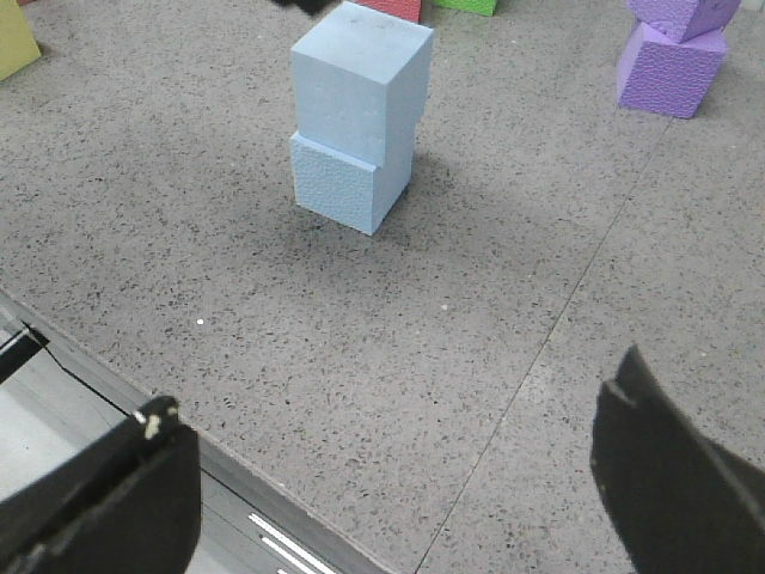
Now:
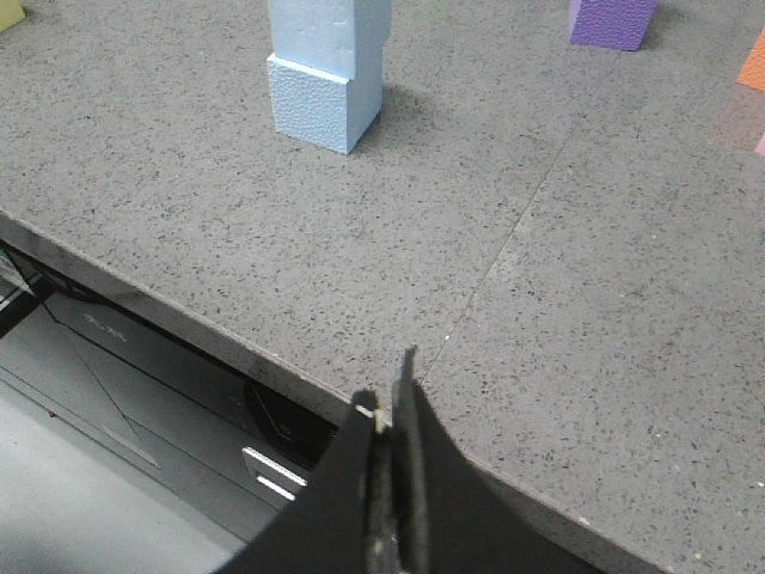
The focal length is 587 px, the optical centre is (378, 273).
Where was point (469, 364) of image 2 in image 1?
[493, 508]
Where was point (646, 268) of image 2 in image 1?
[693, 394]
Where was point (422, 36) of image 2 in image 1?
[457, 93]
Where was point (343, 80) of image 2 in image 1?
[370, 167]
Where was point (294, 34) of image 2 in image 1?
[320, 116]
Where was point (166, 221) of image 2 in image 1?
[175, 311]
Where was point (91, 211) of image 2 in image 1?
[96, 294]
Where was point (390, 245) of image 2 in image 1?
[412, 351]
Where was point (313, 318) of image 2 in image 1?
[325, 440]
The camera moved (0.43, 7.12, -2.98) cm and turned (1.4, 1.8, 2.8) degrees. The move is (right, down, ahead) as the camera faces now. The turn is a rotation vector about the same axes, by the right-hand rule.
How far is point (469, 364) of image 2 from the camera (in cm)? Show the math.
In image 1: (493, 508)
Lens distortion: small
Corrected for the turn = (493, 508) rotated by (-1.4, -1.8, -2.8) degrees = (487, 518)
Shift in y = 518 - 364 = 154 px
Pixels from centre = 518 - 273 = 245 px
Depth = (focal length * move down - pixels from centre * move ahead) / shift = (587 * 7.12 - 245 * (-2.98)) / 154 = (4179.44 - (-730.1)) / 154 = 4909.54 / 154 = 31.9 cm
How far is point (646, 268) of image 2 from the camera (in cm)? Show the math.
In image 1: (693, 394)
Lens distortion: small
Corrected for the turn = (693, 394) rotated by (-1.4, -1.8, -2.8) degrees = (677, 392)
Shift in y = 392 - 268 = 124 px
Pixels from centre = 392 - 273 = 119 px
Depth = (focal length * move down - pixels from centre * move ahead) / shift = (587 * 7.12 - 119 * (-2.98)) / 124 = (4179.44 - (-354.62)) / 124 = 4534.06 / 124 = 36.6 cm
